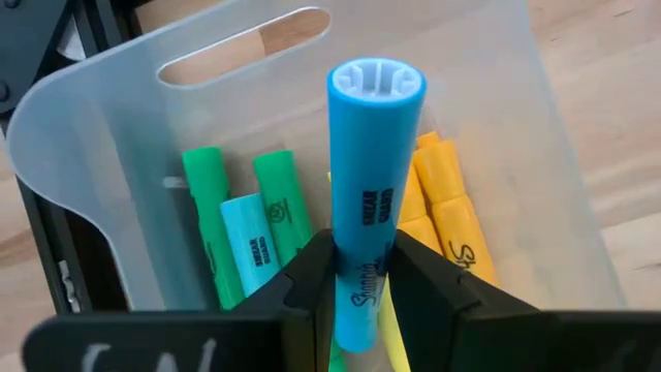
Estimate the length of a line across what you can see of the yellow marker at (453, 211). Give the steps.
Actual size ~ 1.6 cm
Endpoints: (434, 218), (472, 206)
Apparent size = sqrt((472 - 434)**2 + (218 - 206)**2) = 40 px
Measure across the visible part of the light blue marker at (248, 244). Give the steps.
Actual size ~ 1.7 cm
Endpoints: (232, 249), (271, 238)
Apparent size = sqrt((271 - 232)**2 + (249 - 238)**2) = 41 px
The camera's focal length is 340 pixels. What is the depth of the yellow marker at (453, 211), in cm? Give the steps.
Distance from the camera = focal length * actual size / apparent size = 340 * 1.6 / 40 = 13.6 cm
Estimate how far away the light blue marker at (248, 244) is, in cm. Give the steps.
Distance from the camera = focal length * actual size / apparent size = 340 * 1.7 / 41 = 14.1 cm
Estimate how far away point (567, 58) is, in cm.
14.9
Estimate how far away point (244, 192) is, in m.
0.17
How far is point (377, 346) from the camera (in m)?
0.16
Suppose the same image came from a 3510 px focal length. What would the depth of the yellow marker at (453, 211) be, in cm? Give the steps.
Distance from the camera = focal length * actual size / apparent size = 3510 * 1.6 / 40 = 140.4 cm
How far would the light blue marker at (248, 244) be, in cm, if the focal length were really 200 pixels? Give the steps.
Distance from the camera = focal length * actual size / apparent size = 200 * 1.7 / 41 = 8.3 cm
